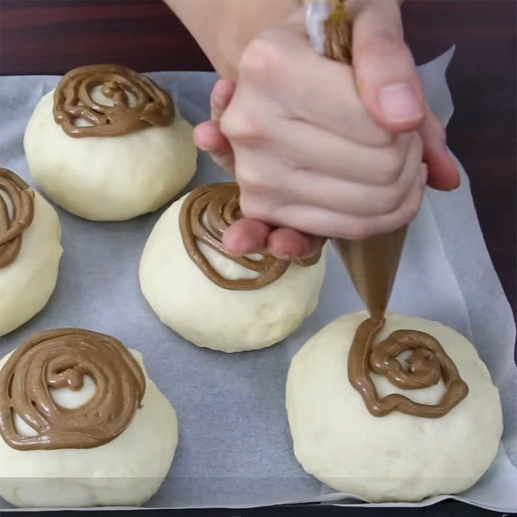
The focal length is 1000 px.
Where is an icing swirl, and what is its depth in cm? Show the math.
Position in the image: (213, 231)
Endpoints: (187, 196), (266, 284)
Size in the image = √((266 - 187)² + (284 - 196)²) = 118 px
Physical size ≈ 5.7 cm
Depth = focal length · physical size / size in the image = 1000 · 5.7 / 118 = 48.3 cm
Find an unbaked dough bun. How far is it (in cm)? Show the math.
Position in the image: (394, 434)
Endpoints: (285, 393), (497, 446)
Size in the image = √((497 - 285)² + (446 - 393)²) = 219 px
Physical size ≈ 9.6 cm
Depth = focal length · physical size / size in the image = 1000 · 9.6 / 219 = 43.8 cm
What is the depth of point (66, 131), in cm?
52.0
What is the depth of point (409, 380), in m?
0.432
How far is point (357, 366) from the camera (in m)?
0.441
